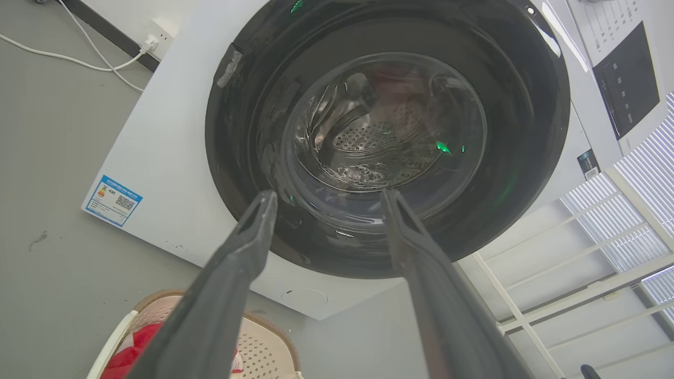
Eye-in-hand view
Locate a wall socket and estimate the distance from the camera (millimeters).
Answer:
(150, 44), 877 mm
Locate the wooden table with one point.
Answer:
I can't see the wooden table here.
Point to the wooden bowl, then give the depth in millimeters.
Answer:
I don't see any wooden bowl in this image.
